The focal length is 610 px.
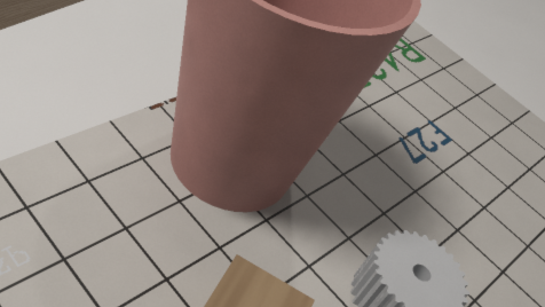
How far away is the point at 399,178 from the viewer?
0.976 ft

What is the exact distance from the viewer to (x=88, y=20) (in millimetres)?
309

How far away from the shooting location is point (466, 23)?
0.43 metres

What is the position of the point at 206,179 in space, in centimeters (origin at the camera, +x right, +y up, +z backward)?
(-2.6, -1.0, -23.9)

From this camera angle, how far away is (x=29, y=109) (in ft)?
0.84

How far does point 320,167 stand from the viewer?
285 millimetres

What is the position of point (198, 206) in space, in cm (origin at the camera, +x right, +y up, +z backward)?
(-3.0, -2.2, -24.8)

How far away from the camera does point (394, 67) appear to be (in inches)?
14.30

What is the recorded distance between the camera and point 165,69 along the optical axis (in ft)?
0.99

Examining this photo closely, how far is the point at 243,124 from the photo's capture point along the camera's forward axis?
0.687 ft

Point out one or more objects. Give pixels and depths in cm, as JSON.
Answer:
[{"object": "cup", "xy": [278, 60], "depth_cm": 18.5}, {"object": "gear", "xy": [410, 286], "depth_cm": 22.5}]
